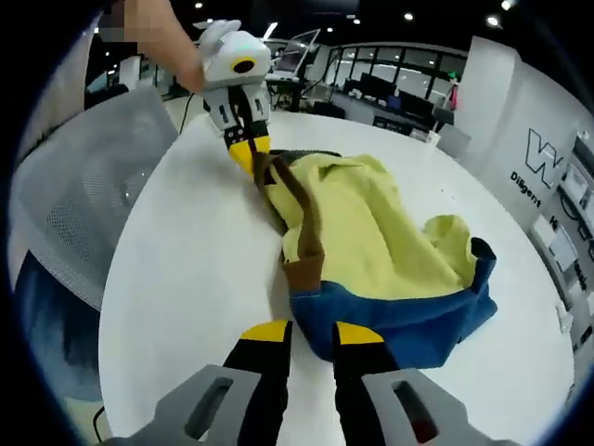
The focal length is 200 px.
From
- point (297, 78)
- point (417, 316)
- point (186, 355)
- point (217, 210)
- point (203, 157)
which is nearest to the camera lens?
point (186, 355)

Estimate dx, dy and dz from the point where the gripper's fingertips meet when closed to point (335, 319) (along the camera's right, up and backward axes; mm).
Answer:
(7, -4, 2)

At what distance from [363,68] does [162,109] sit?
5.815 metres

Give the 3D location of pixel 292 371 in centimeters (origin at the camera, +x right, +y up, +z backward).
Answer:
(-1.0, -9.4, -11.0)

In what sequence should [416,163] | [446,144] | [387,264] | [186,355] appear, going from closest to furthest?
[186,355], [387,264], [416,163], [446,144]

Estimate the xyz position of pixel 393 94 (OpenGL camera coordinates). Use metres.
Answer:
(1.275, 2.082, -2.214)

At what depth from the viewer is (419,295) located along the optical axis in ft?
0.489

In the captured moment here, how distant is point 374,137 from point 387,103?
7.396 feet

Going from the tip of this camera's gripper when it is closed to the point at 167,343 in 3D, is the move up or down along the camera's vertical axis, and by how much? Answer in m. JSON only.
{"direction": "down", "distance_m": 0.025}

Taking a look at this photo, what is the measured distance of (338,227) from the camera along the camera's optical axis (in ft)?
0.592

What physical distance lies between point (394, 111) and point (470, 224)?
92.75 inches

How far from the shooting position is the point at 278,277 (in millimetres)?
161

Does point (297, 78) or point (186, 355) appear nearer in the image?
point (186, 355)

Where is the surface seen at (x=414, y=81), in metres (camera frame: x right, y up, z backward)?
(2.144, 3.061, -2.644)

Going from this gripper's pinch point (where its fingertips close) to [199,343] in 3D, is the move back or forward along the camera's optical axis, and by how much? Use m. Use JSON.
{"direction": "back", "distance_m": 0.020}

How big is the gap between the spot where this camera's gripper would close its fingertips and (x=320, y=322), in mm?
9

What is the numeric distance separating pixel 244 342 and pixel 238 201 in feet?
0.568

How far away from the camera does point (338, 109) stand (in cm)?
227.1

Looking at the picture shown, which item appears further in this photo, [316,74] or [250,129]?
[316,74]

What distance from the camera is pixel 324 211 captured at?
18.4cm

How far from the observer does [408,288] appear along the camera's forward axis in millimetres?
157

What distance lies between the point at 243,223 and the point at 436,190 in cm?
41.3

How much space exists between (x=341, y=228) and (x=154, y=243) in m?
0.187

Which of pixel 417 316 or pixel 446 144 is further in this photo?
pixel 446 144

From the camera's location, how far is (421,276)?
0.156 metres

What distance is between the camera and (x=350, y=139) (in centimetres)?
47.6

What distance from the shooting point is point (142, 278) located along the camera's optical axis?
0.125m
